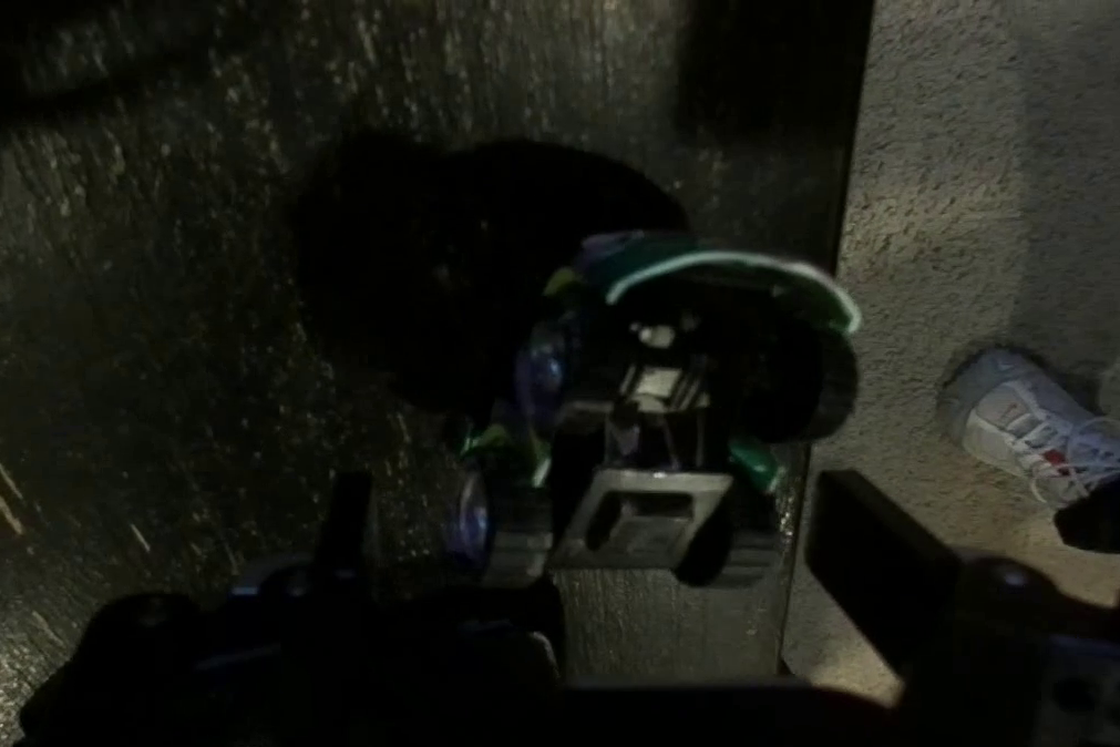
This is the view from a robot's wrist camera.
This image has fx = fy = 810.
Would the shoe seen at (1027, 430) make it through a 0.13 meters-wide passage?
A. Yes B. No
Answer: A. Yes
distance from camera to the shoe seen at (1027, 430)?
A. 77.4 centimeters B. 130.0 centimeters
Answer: A. 77.4 centimeters
